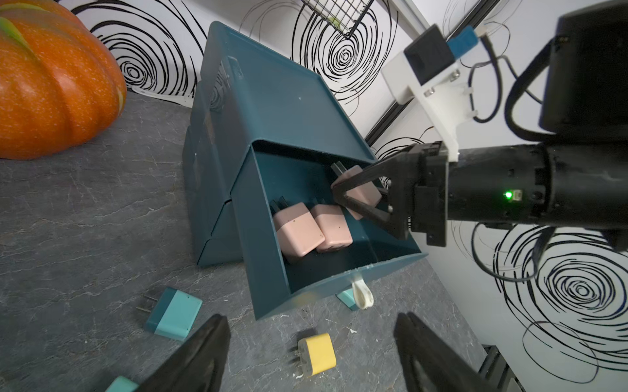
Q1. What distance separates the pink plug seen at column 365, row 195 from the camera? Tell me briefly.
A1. About 22.3 cm.

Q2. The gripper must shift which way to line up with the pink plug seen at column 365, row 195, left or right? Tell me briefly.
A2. Right for the pink plug seen at column 365, row 195.

